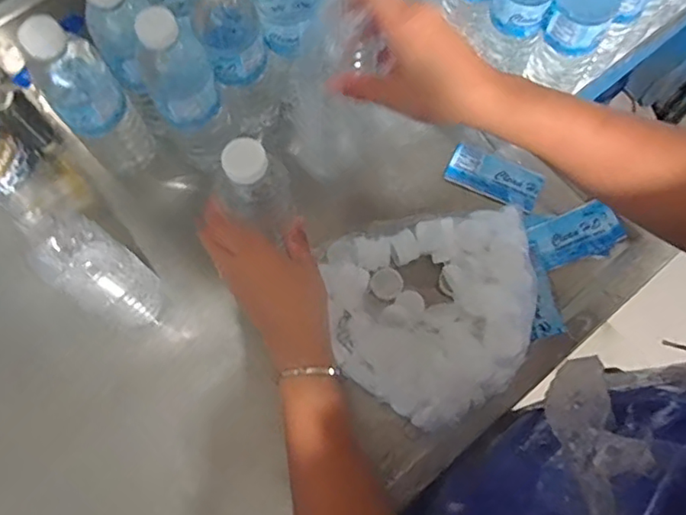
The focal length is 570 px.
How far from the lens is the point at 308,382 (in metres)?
0.421

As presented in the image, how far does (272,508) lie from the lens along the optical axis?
527 mm

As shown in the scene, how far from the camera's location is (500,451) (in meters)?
0.443

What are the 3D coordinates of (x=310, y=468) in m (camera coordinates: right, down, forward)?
(-0.023, 0.148, 0.399)

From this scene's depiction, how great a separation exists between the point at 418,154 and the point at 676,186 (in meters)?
0.292

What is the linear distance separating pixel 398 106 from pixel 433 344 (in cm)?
22.6

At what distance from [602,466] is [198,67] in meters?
0.446

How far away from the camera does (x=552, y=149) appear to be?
1.325 feet

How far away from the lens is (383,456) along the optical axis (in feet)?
1.760

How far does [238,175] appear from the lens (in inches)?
15.64

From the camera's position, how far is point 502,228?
56.0cm

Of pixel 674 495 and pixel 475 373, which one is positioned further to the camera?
pixel 475 373

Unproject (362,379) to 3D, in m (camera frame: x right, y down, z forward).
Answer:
(0.018, 0.114, 0.533)

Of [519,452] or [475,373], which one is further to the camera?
[475,373]

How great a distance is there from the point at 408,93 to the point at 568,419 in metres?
0.242

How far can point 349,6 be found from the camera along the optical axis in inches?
15.84

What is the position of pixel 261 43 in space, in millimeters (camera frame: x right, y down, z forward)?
(-76, -199, 533)

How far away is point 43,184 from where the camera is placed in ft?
2.082

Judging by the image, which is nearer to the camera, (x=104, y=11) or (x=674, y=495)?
(x=674, y=495)

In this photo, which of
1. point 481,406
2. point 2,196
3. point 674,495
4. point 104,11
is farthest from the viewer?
point 2,196

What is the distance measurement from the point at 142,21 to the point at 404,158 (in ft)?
0.966

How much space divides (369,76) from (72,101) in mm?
261

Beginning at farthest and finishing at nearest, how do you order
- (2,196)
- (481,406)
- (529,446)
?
(2,196) → (481,406) → (529,446)
